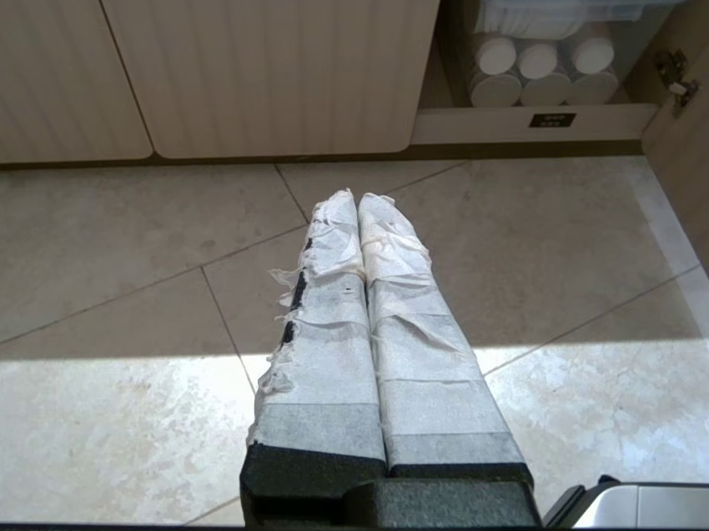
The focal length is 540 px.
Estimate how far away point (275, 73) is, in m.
0.779
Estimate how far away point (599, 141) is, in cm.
98.7
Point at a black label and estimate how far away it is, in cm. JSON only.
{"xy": [556, 121], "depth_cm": 91.2}
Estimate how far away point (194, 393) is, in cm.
76.4
